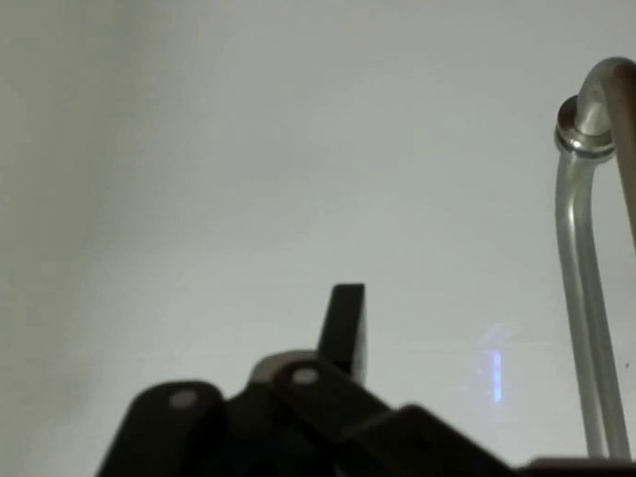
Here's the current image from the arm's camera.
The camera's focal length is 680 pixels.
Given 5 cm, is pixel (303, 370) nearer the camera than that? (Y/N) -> N.
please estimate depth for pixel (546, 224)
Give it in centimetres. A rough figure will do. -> I'd say 85 cm.
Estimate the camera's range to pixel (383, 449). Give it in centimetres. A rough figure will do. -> 9 cm from the camera.
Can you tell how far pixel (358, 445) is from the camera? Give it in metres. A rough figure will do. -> The camera is 0.09 m from pixel (358, 445).
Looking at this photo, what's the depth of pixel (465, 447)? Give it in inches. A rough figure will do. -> Roughly 3 in from the viewpoint.
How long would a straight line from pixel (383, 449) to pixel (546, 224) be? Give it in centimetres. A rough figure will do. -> 81 cm or so.
